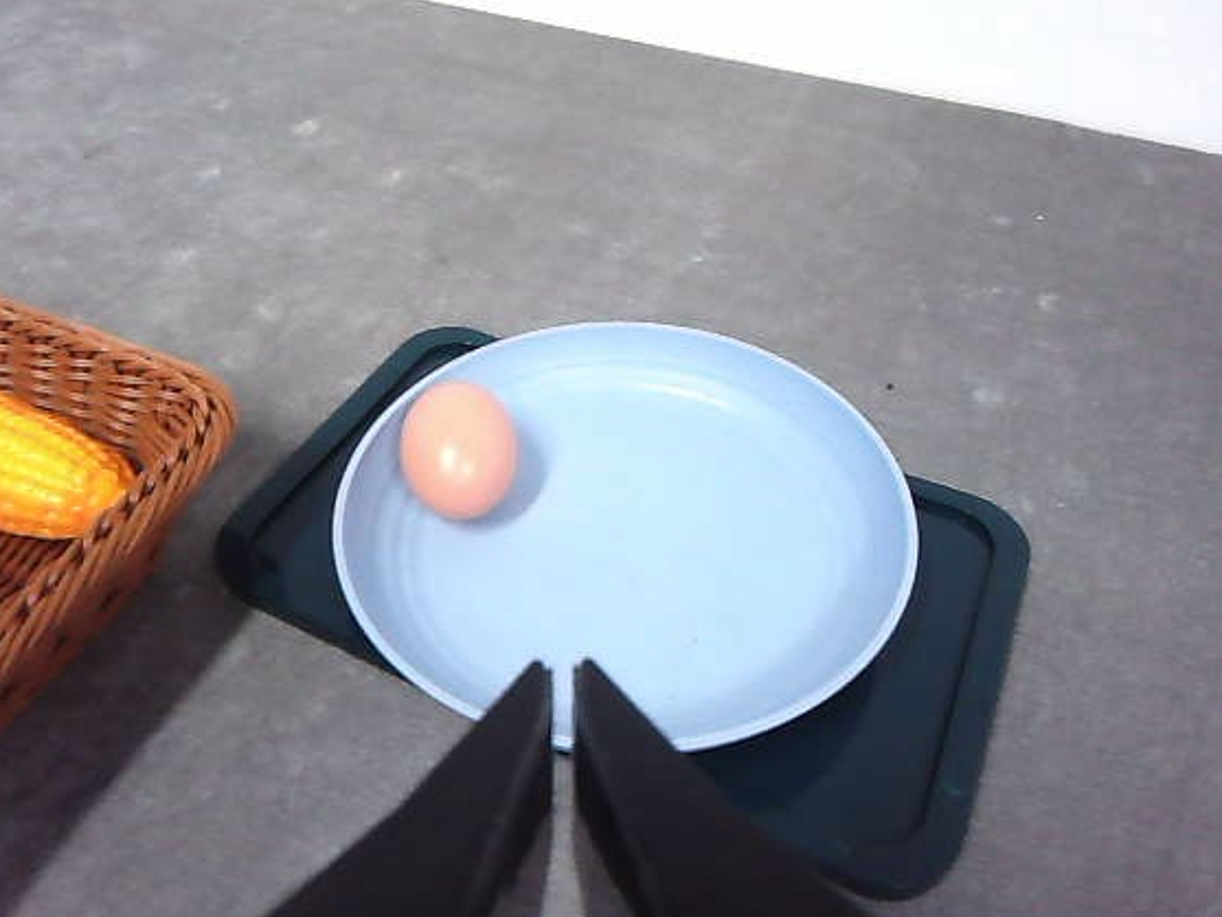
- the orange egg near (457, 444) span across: 0.04 meters
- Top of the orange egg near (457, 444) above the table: 0.05 meters
